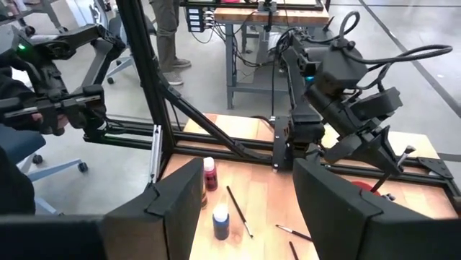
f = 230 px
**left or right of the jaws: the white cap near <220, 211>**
left

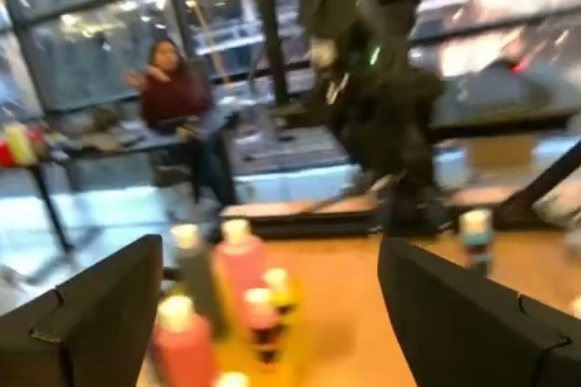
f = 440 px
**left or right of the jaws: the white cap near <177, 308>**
left

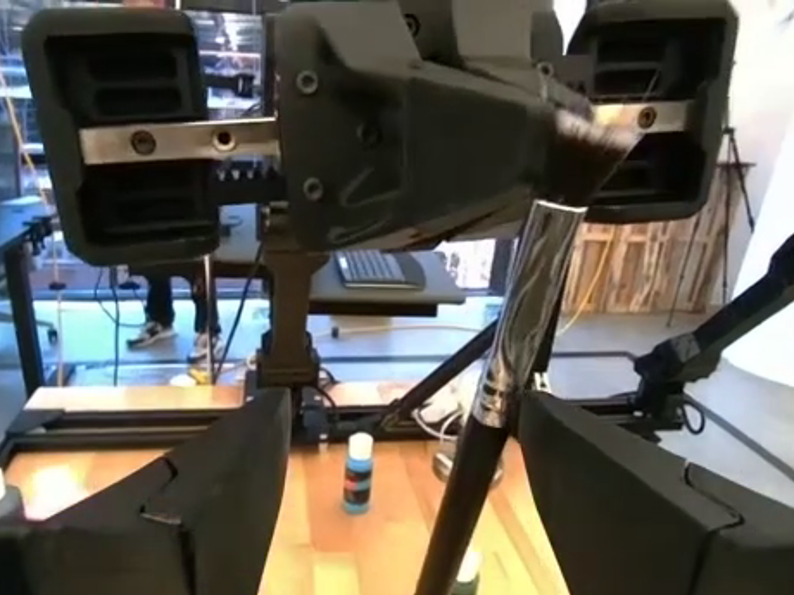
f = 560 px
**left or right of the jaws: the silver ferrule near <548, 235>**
right

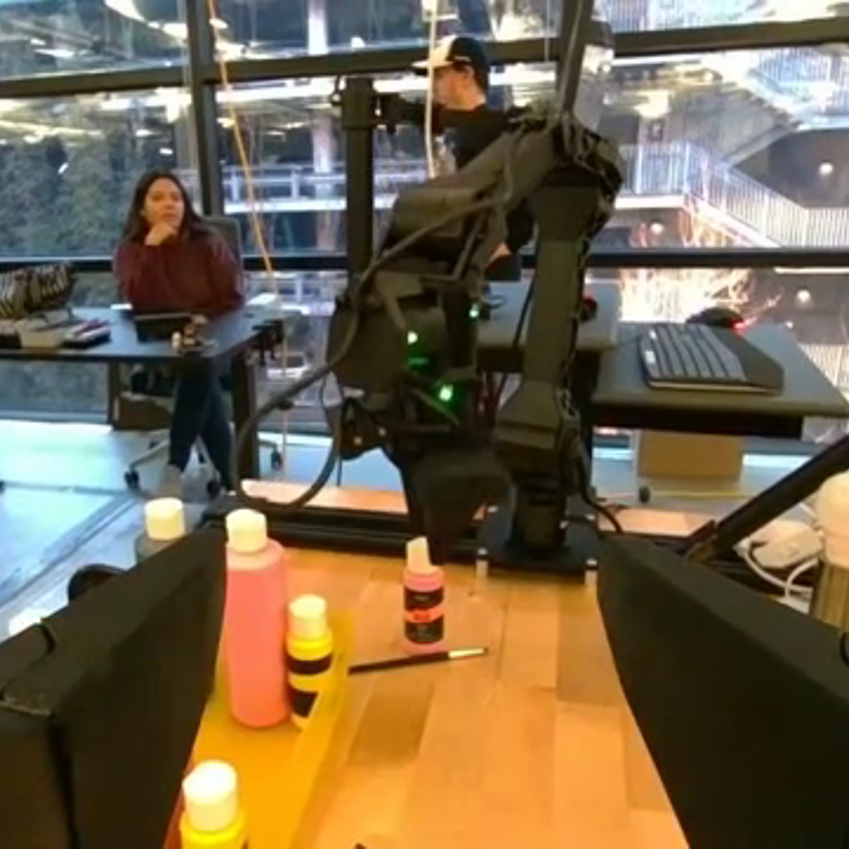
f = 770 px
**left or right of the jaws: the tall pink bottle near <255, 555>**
left

